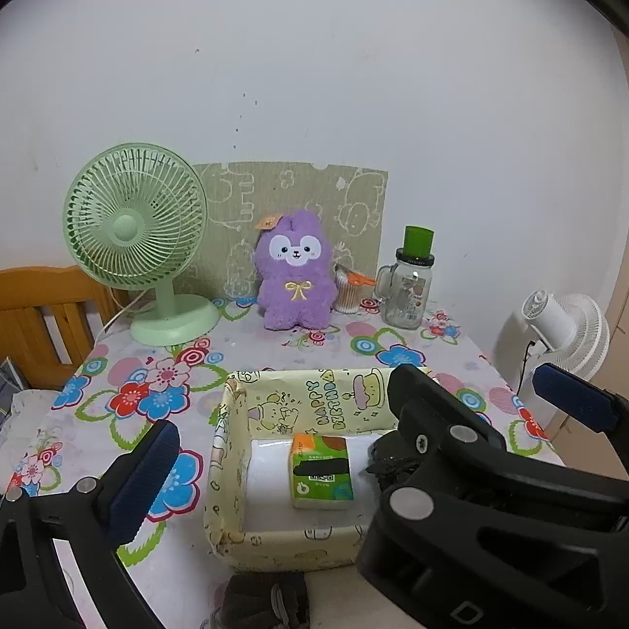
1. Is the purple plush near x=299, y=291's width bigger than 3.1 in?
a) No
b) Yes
b)
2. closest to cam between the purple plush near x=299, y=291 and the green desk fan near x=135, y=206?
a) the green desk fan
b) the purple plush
a)
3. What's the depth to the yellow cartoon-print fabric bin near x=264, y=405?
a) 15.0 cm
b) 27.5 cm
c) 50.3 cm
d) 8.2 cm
b)
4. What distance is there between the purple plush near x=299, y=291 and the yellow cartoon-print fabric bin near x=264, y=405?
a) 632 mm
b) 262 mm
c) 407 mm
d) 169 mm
b)
